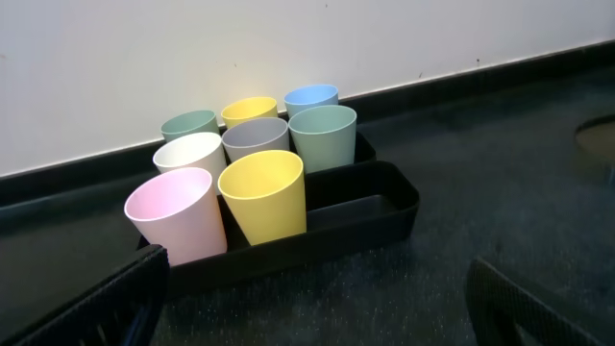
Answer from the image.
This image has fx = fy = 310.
If the robot kept only the right half of the image, would the pink cup near 167,219 still be visible? Answer: no
Sorting items by how far they are from the camera, closest first, does the grey cup near 259,135 come after the pink cup near 167,219? Answer: yes
Pushing a blind up over this picture from the bottom, which disappears first: the pink cup near 167,219 or the grey cup near 259,135? Answer: the pink cup
After a quarter turn to the left, which edge would the pink cup near 167,219 be closer to, the top or bottom? Answer: bottom
